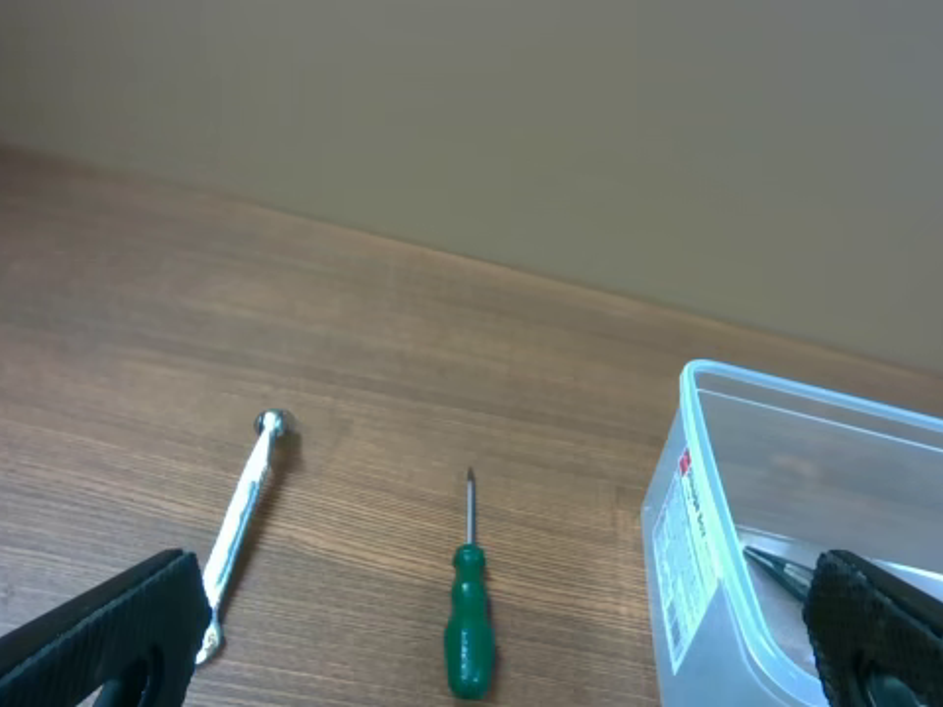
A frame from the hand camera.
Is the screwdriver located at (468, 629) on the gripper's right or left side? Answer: Left.
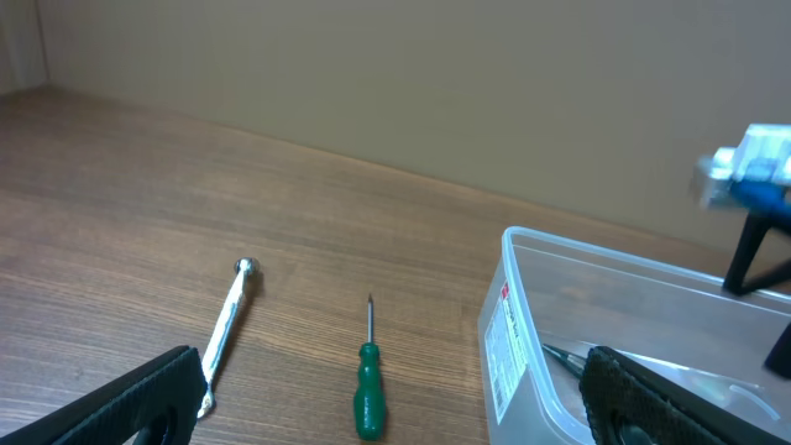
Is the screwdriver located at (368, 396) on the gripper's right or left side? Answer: Left.
